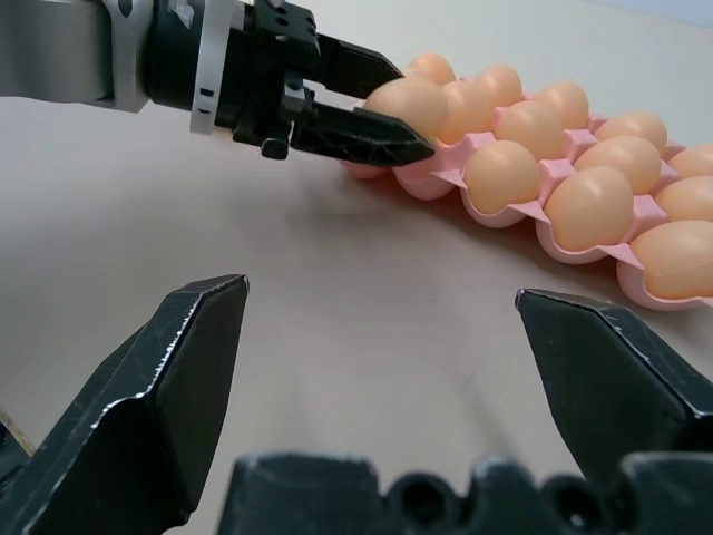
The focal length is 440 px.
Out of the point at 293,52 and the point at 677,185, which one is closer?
the point at 293,52

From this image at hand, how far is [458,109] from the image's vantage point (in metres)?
0.278

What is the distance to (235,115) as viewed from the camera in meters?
0.202

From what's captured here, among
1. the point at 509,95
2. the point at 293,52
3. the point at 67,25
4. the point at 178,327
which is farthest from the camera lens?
the point at 509,95

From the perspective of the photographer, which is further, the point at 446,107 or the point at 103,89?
the point at 446,107

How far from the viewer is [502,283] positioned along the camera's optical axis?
23.7 cm

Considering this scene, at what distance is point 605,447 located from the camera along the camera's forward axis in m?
0.072

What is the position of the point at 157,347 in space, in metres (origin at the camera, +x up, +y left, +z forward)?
(-0.012, 0.028, 0.064)

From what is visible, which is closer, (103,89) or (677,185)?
(103,89)

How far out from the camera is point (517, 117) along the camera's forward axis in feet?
0.869

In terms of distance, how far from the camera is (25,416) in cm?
17.6

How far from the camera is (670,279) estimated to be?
0.204m

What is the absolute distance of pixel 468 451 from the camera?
17.2 centimetres

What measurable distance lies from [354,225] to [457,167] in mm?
70

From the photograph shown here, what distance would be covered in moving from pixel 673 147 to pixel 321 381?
26.2cm

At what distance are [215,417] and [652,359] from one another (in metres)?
0.071

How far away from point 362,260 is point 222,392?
166 millimetres

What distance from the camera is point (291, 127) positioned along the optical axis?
0.686 feet

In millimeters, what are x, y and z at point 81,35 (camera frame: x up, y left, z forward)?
(85, 99, 160)

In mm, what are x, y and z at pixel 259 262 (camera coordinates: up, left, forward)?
(2, 50, 239)

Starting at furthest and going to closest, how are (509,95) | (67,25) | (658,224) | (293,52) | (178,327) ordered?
(509,95) → (658,224) → (293,52) → (67,25) → (178,327)

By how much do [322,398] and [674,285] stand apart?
0.171m

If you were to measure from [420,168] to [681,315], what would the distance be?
157 mm
